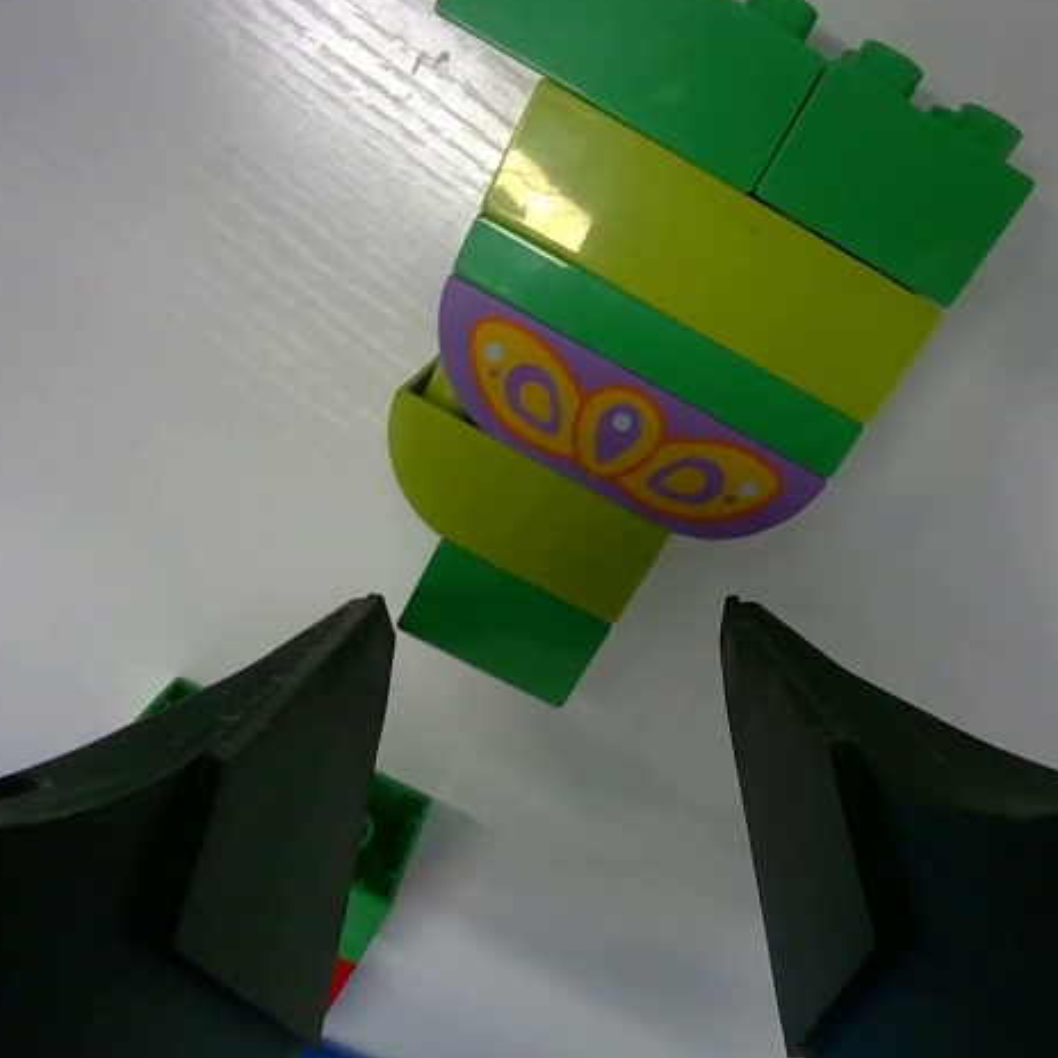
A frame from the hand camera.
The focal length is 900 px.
(1) If the green lego at (901, 183) were pushed toward the left edge of the photo, would it get horizontally farther from the green brick at (536, 283)?
a. yes
b. no
Solution: b
(2) From the viewpoint of someone looking back toward the camera, is the green lego at (901, 183) on their left or right?
a. left
b. right
Solution: a
